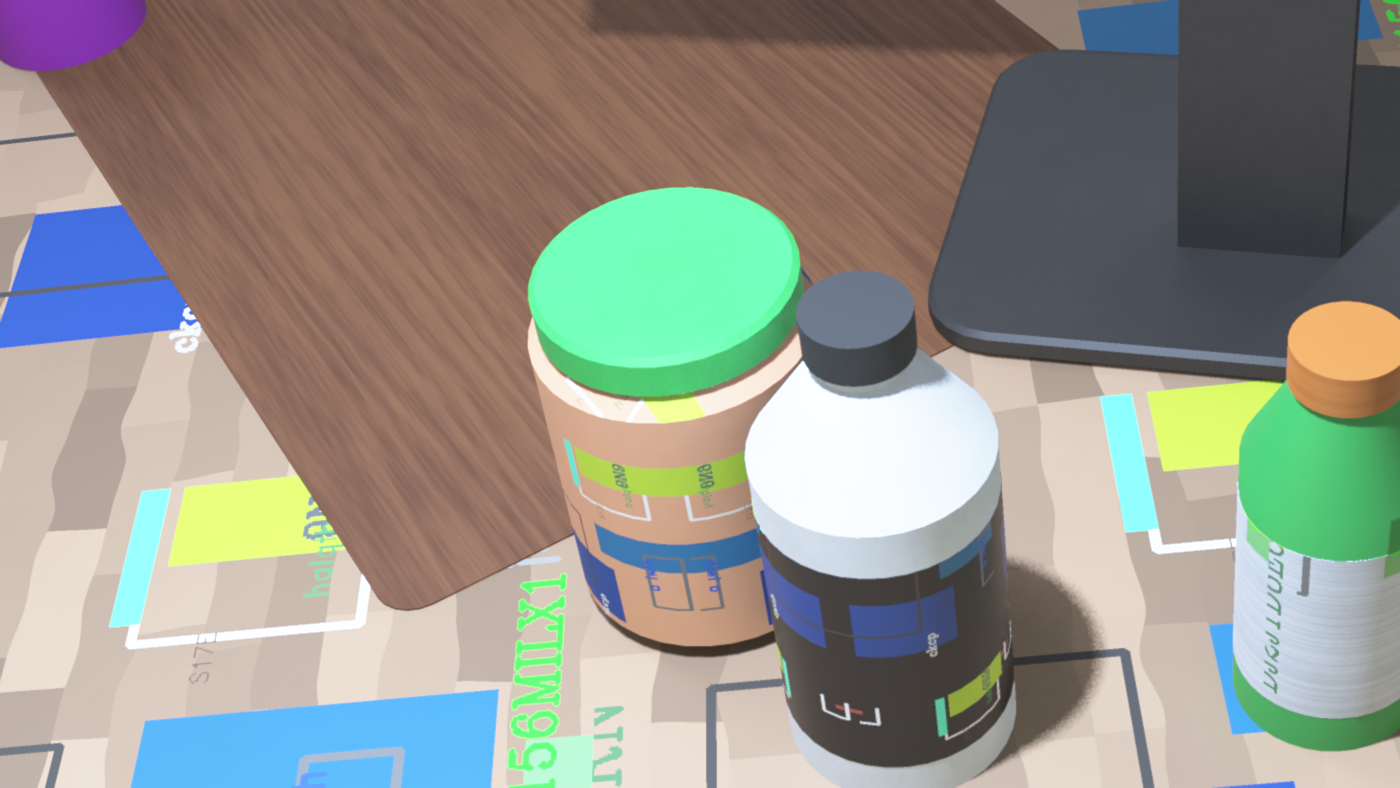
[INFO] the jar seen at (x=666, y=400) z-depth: 0.66 m
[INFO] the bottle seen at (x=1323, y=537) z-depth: 0.61 m
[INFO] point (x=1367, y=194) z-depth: 0.83 m
